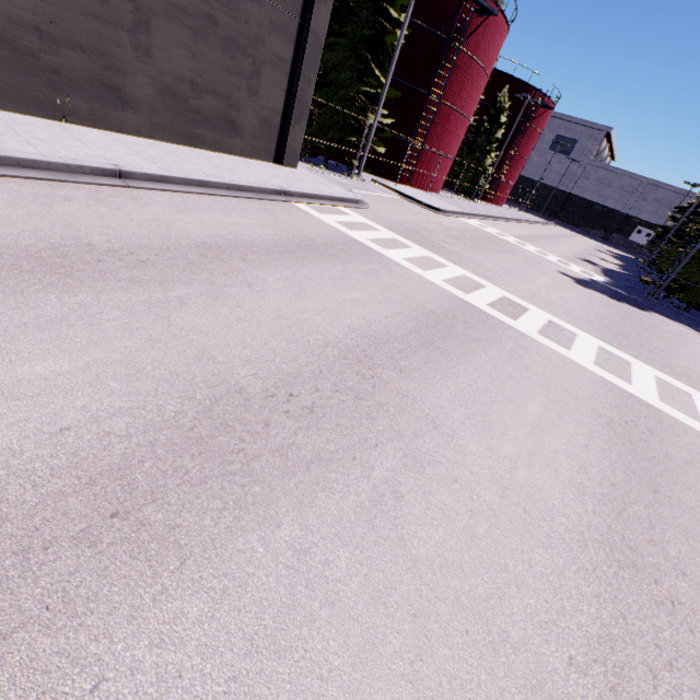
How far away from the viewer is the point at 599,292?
16.7m

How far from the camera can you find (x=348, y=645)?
89.0 inches

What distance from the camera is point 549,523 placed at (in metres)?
3.68

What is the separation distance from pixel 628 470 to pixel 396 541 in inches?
160

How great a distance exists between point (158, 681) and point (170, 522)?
2.91ft

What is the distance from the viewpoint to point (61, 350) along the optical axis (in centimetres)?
349

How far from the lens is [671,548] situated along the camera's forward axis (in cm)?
395

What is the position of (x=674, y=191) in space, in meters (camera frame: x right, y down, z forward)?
(52.32, -25.50, 56.47)

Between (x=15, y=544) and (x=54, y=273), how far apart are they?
3.61 m

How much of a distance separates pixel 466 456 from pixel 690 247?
846 inches

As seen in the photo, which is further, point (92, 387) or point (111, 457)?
point (92, 387)

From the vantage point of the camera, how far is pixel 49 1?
27.5ft

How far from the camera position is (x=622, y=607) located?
10.3 feet

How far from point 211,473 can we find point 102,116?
12.4 m

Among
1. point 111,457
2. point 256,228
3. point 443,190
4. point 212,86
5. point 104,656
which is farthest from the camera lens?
point 443,190

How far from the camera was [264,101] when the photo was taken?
13625mm

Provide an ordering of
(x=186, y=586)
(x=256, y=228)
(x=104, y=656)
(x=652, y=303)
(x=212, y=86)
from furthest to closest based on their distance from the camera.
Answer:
(x=652, y=303) → (x=212, y=86) → (x=256, y=228) → (x=186, y=586) → (x=104, y=656)

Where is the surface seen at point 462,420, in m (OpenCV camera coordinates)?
(1.50, 0.94, 4.68)

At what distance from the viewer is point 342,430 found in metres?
3.83

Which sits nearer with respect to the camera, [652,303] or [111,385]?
[111,385]

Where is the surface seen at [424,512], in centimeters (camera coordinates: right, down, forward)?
(70, 153, 329)

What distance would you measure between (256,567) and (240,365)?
2.25 m
